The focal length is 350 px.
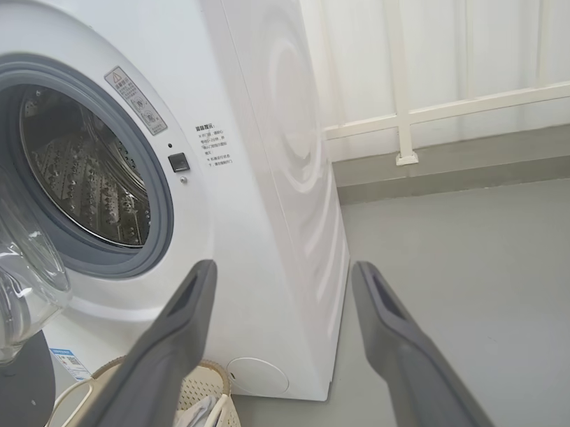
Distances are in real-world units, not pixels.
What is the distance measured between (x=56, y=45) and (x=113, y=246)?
1.109 feet

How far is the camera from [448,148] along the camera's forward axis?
1246mm

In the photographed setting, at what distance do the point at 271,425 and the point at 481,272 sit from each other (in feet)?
1.805

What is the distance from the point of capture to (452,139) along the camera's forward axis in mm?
1284

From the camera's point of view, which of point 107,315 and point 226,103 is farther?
point 107,315

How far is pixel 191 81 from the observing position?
1.142 feet

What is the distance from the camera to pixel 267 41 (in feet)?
1.515

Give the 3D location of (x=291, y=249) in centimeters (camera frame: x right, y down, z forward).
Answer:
(0.8, 4.9, 46.9)

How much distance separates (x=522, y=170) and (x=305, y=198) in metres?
0.814

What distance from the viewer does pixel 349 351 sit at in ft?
2.169

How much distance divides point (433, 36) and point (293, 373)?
1039 millimetres

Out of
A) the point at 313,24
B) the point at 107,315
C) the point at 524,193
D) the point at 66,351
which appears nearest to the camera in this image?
the point at 107,315

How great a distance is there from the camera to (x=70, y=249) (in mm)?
568

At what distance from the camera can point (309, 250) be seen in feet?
1.809

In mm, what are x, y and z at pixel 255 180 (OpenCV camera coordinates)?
(-34, -36, 385)

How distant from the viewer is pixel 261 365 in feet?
1.768

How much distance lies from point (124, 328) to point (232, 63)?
18.72 inches

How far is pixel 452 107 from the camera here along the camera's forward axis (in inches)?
44.81

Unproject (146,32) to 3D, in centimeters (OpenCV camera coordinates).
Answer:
(-13.2, -17.2, 33.6)

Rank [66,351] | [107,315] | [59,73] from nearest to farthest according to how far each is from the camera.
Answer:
[59,73] → [107,315] → [66,351]

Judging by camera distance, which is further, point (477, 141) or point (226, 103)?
point (477, 141)

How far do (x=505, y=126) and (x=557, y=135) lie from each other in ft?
0.521

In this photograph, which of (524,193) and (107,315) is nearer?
(107,315)
